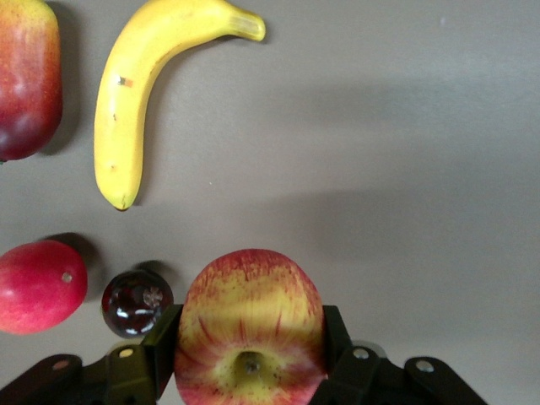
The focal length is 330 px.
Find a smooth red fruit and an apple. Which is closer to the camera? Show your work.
Smooth red fruit: at (39, 285), depth ≈ 25.6 cm
Apple: at (249, 325), depth ≈ 12.1 cm
Comparison: 12.1 < 25.6
Closer: apple
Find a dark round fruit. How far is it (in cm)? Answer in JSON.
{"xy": [137, 302], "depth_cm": 27.3}
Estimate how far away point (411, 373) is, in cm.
10.2
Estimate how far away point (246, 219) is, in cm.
30.5
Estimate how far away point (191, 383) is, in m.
0.12
